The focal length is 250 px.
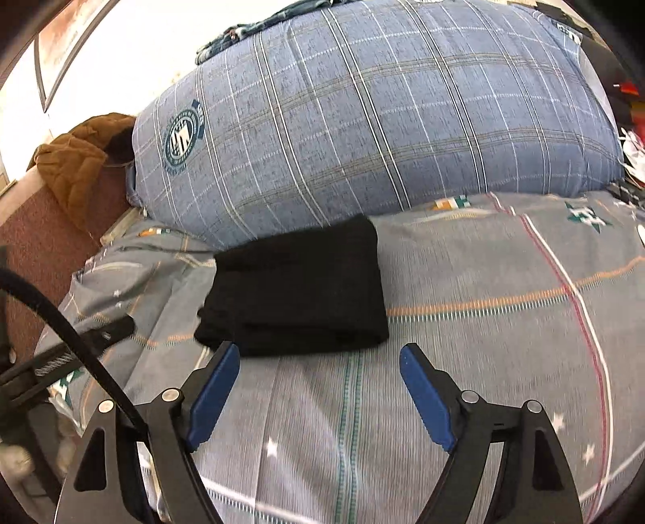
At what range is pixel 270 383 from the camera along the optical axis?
0.228 metres

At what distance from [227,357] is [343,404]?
132mm

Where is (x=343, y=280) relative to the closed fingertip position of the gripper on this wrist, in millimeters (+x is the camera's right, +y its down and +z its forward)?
(21, -33, 89)

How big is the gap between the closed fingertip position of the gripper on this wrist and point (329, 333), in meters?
0.076

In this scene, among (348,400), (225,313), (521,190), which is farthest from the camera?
(521,190)

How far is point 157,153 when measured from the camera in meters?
0.465

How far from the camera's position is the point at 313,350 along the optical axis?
223 millimetres

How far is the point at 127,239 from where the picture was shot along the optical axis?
47.2 centimetres

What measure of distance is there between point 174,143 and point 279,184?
295mm

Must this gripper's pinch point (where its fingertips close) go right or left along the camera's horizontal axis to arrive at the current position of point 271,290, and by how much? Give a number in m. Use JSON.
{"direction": "left", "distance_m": 0.047}

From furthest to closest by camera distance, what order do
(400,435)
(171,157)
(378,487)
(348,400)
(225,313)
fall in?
(171,157) > (225,313) > (348,400) > (400,435) > (378,487)

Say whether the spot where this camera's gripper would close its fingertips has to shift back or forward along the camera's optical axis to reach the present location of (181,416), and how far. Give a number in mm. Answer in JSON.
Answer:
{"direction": "back", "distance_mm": 67}

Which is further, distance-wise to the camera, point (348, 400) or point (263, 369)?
point (263, 369)

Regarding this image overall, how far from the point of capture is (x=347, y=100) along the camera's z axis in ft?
1.137

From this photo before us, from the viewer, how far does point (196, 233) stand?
0.528 metres

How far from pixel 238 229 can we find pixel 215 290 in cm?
27.6

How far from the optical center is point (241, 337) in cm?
22.7

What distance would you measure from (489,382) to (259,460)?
0.205m

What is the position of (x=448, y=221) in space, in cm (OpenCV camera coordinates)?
(18.6, -7.9, 31.6)

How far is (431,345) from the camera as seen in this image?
19.8 centimetres

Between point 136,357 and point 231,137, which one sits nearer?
point 136,357

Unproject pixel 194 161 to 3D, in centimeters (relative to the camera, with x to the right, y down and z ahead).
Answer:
(-27.1, -25.0, 45.4)

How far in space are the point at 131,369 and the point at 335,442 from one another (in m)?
0.367

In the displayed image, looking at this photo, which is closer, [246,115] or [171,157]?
[246,115]

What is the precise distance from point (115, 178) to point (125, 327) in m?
0.695

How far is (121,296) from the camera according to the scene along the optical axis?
36.2 centimetres

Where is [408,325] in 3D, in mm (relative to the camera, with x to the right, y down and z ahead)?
(85, 46, 221)
